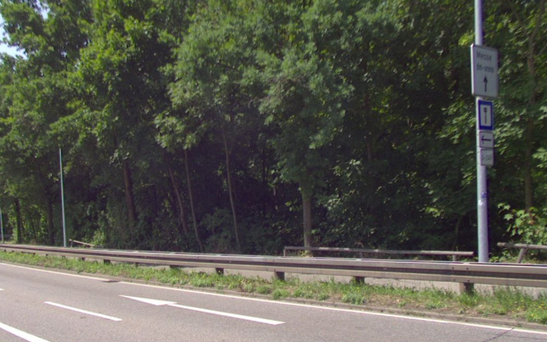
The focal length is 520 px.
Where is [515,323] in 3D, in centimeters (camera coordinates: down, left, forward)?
(210, -337, 780)

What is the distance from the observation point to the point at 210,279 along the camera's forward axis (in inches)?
477

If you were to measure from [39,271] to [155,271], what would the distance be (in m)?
7.12

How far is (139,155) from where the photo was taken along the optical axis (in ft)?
56.3

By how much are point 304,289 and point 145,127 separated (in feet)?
30.5

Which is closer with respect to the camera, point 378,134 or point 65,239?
point 378,134

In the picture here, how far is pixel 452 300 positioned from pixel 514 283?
3.12 feet

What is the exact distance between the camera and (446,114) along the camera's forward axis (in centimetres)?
1535

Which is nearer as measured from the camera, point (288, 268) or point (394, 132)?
point (288, 268)

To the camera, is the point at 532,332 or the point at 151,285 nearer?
the point at 532,332

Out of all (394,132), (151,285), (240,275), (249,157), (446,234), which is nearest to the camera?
(240,275)

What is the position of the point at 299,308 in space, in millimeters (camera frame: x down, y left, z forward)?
(2443, -471, 9582)

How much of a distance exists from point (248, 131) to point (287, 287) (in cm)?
990

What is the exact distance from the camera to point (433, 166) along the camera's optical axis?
15749mm

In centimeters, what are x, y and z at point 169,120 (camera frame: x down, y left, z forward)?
(-155, 330, 1648)

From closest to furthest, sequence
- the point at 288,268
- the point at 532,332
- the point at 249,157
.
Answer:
the point at 532,332
the point at 288,268
the point at 249,157

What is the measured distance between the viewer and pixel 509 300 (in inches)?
328

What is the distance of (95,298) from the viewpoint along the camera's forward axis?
1080cm

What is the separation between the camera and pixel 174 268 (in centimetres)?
1411

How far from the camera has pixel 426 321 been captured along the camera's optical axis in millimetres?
8212

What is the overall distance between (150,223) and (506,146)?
15350 mm

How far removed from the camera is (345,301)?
31.8 feet

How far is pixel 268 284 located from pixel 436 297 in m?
3.78
